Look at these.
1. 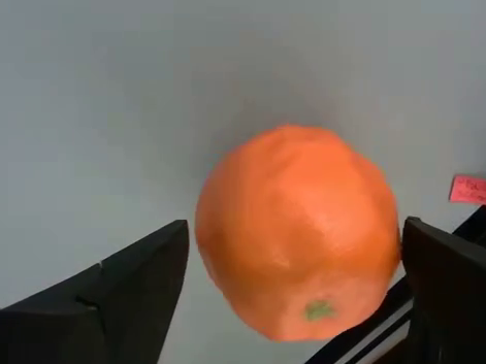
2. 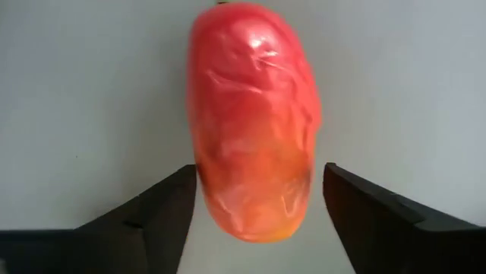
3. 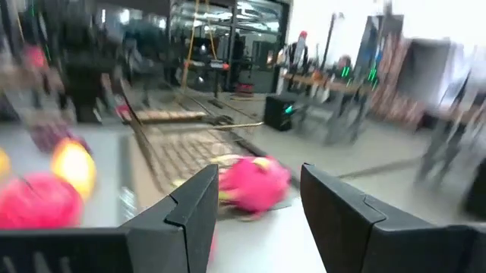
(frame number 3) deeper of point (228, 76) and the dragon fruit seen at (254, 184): point (228, 76)
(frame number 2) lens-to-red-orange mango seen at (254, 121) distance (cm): 9.7
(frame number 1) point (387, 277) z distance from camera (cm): 9.2
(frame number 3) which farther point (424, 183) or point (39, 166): point (424, 183)
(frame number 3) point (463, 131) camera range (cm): 245.1
